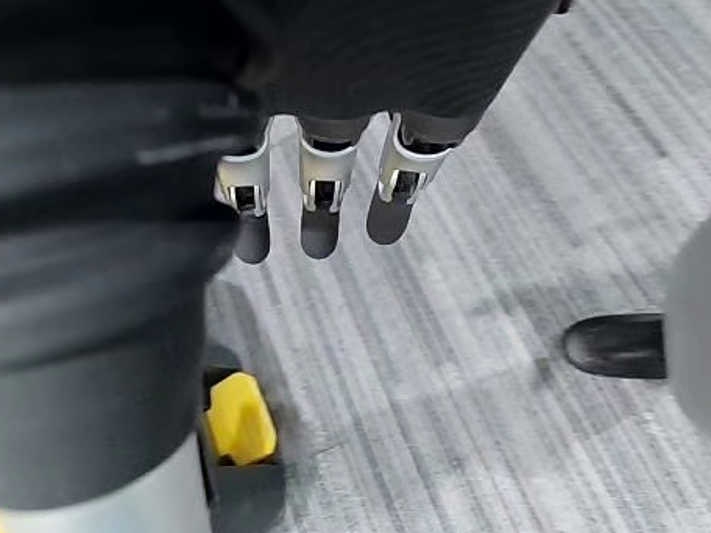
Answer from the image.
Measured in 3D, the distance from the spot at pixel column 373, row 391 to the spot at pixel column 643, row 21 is fifty-nine centimetres.
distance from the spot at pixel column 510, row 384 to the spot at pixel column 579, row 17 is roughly forty-nine centimetres
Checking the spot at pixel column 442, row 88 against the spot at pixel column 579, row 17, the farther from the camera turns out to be the spot at pixel column 579, row 17.
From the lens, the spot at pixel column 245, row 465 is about sixty centimetres away.
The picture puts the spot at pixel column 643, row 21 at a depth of sixty-five centimetres.
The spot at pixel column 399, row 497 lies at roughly fifty-nine centimetres from the camera.
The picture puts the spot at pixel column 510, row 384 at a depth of fifty-nine centimetres.
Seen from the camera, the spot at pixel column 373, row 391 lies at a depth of sixty-three centimetres.
